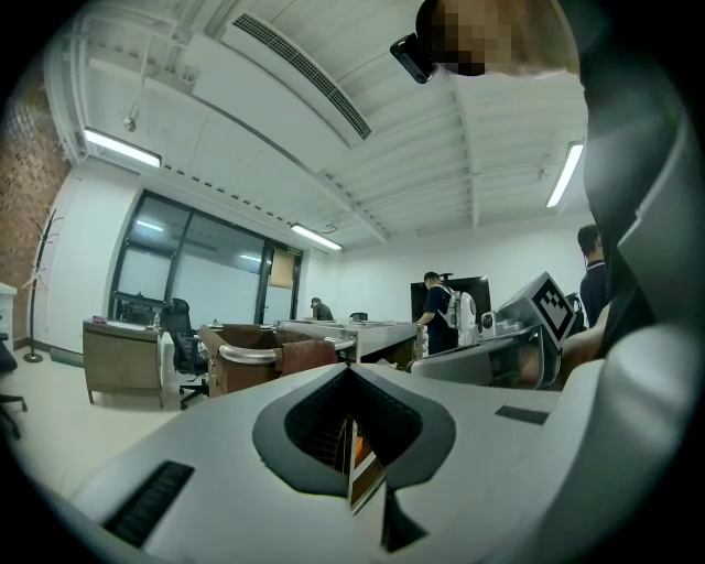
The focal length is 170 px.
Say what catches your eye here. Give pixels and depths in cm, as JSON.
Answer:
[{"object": "cloth", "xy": [306, 356], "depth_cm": 31.5}]

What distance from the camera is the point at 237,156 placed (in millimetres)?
1616

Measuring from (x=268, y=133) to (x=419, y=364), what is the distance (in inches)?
74.50

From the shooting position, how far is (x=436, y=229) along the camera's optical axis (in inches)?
126.41

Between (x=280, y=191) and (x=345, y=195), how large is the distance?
3.484ft

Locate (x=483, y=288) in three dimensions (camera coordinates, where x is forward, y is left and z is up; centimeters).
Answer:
(256.3, -239.5, -14.2)

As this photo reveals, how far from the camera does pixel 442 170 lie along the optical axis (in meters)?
1.826

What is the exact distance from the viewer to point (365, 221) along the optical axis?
2.946 metres

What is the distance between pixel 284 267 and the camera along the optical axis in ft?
12.246

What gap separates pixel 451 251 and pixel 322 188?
264.1cm

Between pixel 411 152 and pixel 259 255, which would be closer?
pixel 411 152

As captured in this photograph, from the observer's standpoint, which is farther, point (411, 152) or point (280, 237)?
point (280, 237)

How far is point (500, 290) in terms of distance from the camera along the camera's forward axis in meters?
2.430

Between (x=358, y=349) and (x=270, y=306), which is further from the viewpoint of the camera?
(x=270, y=306)

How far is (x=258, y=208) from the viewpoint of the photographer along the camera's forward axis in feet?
9.338

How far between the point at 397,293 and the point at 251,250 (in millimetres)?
3207

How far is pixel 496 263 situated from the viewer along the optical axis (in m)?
2.526

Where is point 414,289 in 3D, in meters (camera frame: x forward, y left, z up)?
(3.164, -1.253, -0.176)
